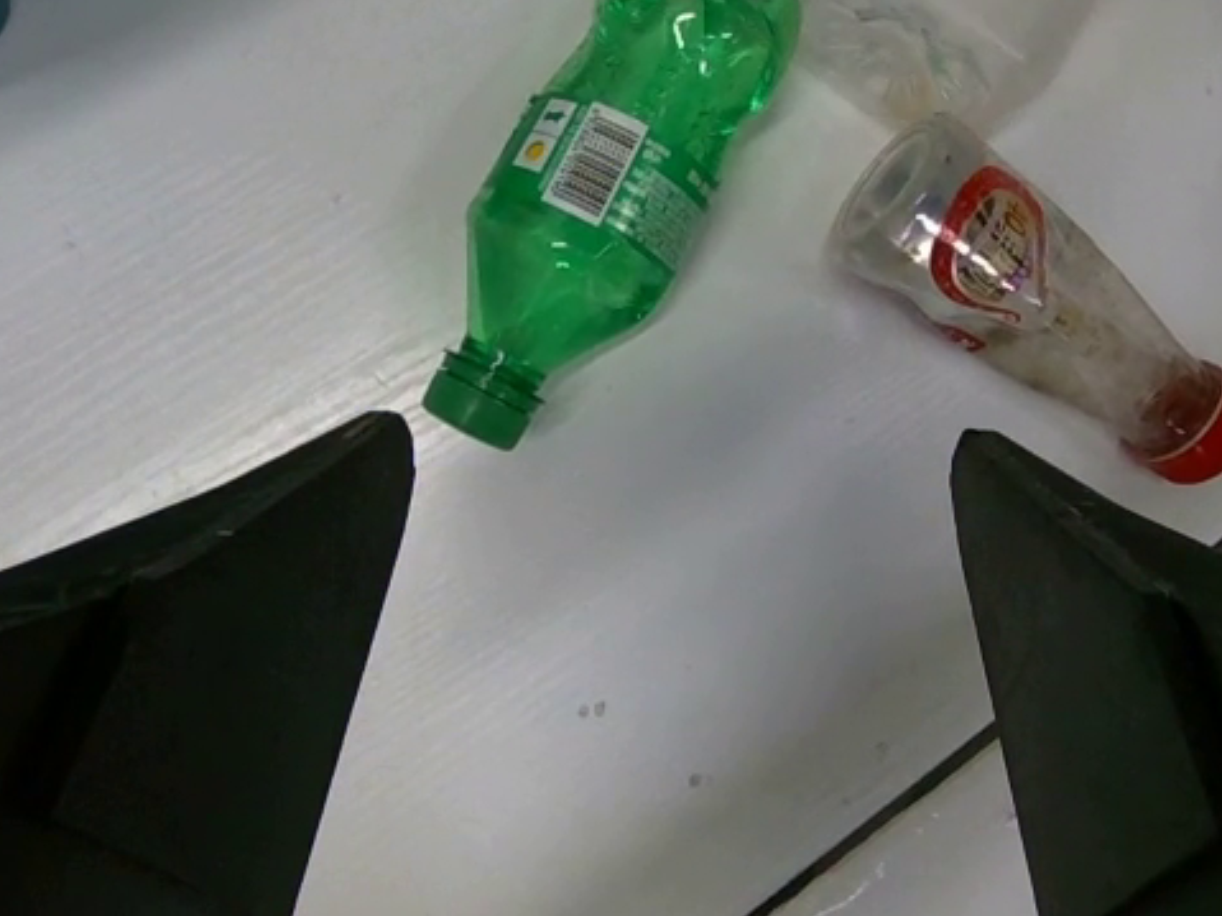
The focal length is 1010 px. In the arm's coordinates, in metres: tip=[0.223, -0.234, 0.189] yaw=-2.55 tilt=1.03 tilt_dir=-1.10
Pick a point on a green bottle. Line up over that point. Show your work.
Green bottle: at (590, 207)
Where the gripper would land: (593, 455)
Gap right in the picture ≈ -0.007 m
Gap up in the picture ≈ 0.064 m
Picture right, in the arm's axes = (cos(yaw), sin(yaw)) = (cos(-2.55), sin(-2.55)) = (-0.830, -0.558)
Picture up, in the arm's axes = (-sin(yaw), cos(yaw)) = (0.558, -0.830)
Move = gap right × picture right + gap up × picture up = -0.007 × (-0.830, -0.558) + 0.064 × (0.558, -0.830) = (0.042, -0.049) m
Goal = tip + move = (0.223, -0.234) + (0.042, -0.049) = (0.265, -0.283) m
Distance to move = √(0.042² + (-0.049)²) = 0.065 m
Already lined up (within 0.02 m)? 0.065 ≥ 0.02, so no
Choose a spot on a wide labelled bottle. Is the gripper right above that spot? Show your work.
Wide labelled bottle: at (940, 223)
Where the gripper would land: (593, 455)
Gap right in the picture ≈ 0.092 m
Gap up in the picture ≈ 0.065 m
Picture right, in the arm's axes = (cos(yaw), sin(yaw)) = (cos(-2.55), sin(-2.55)) = (-0.830, -0.558)
Picture up, in the arm's axes = (-sin(yaw), cos(yaw)) = (0.558, -0.830)
Move = gap right × picture right + gap up × picture up = 0.092 × (-0.830, -0.558) + 0.065 × (0.558, -0.830) = (-0.040, -0.105) m
Goal = tip + move = (0.223, -0.234) + (-0.040, -0.105) = (0.183, -0.339) m
Distance to move = √((-0.040)² + (-0.105)²) = 0.112 m
Lined up (within 0.02 m)? 0.112 ≥ 0.02, so no
